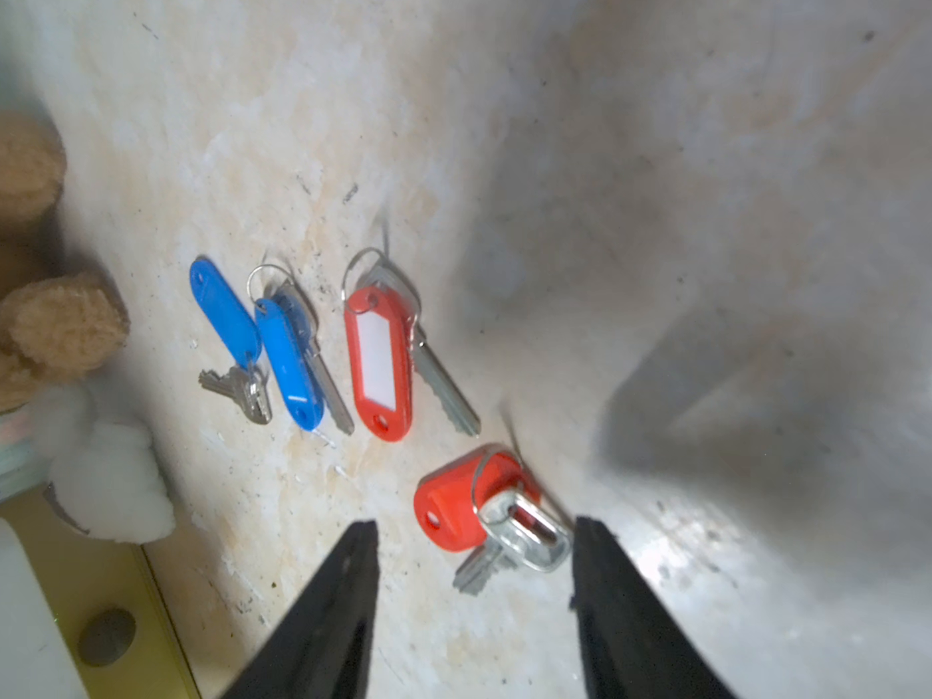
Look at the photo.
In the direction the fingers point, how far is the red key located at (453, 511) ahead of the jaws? Close to 3.0 centimetres.
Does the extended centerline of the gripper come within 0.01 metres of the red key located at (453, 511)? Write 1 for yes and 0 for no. 0
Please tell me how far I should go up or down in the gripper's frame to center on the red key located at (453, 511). It's 2.7 centimetres down.
